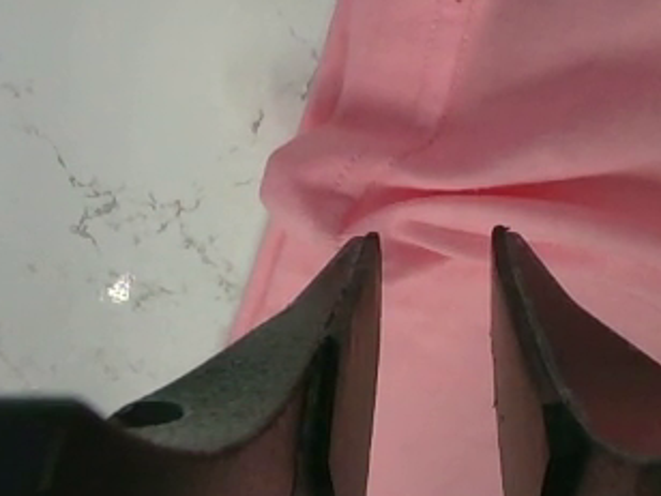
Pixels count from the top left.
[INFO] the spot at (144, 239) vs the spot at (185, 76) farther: the spot at (144, 239)
